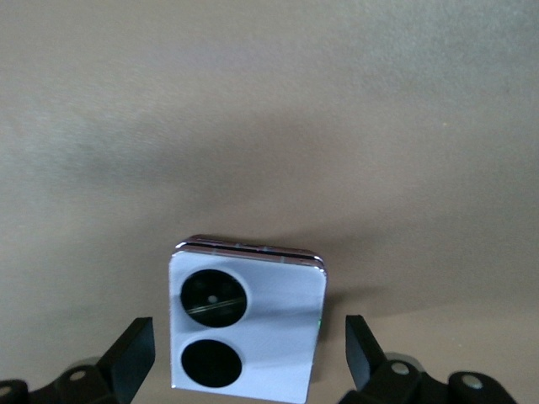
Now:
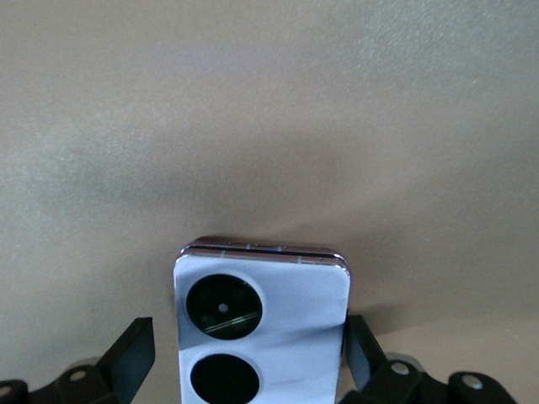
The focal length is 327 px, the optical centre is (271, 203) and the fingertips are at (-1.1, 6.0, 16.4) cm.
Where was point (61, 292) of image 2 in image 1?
[58, 271]
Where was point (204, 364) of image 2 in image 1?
[193, 348]
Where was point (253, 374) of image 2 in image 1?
[237, 359]
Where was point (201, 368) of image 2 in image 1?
[191, 351]
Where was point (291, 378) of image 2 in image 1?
[271, 363]
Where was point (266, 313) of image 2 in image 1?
[250, 305]
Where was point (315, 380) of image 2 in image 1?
[292, 365]
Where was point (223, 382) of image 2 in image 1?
[210, 363]
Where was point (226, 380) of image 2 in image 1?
[213, 362]
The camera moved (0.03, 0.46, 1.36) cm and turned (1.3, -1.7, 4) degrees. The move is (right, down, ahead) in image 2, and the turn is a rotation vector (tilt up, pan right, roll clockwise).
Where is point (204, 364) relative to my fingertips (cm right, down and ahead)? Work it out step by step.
Same point in image 1: (193, 348)
Lens distortion: small
Without the rotation = (193, 348) rotated by (-1.3, 1.7, -4) degrees = (213, 361)
Parallax in x = 213 - 204 = 9 px, too small to triangulate
Estimated depth: about 14.8 cm
Right of the camera = (x - centre x) * depth / focal length = (204 - 271) * 14.8 / 327 = -3.0 cm
Down from the camera = (y - centre y) * depth / focal length = (364 - 203) * 14.8 / 327 = 7.3 cm
Offset = (right, down, depth) - fingertips = (-3.0, 7.3, 14.8) - (-1.1, 6.0, 16.4) = (-1.9, 1.3, -1.6) cm
Between the fingers? maybe
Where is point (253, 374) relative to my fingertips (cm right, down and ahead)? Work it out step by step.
Same point in image 1: (237, 359)
Lens distortion: small
Without the rotation = (237, 359) rotated by (-1.3, 1.7, -4) degrees = (258, 370)
Parallax in x = 258 - 253 = 5 px, too small to triangulate
Estimated depth: about 14.7 cm
Right of the camera = (x - centre x) * depth / focal length = (253 - 271) * 14.7 / 327 = -0.8 cm
Down from the camera = (y - centre y) * depth / focal length = (374 - 203) * 14.7 / 327 = 7.7 cm
Offset = (right, down, depth) - fingertips = (-0.8, 7.7, 14.7) - (-1.1, 6.0, 16.4) = (0.3, 1.7, -1.7) cm
Between the fingers? maybe
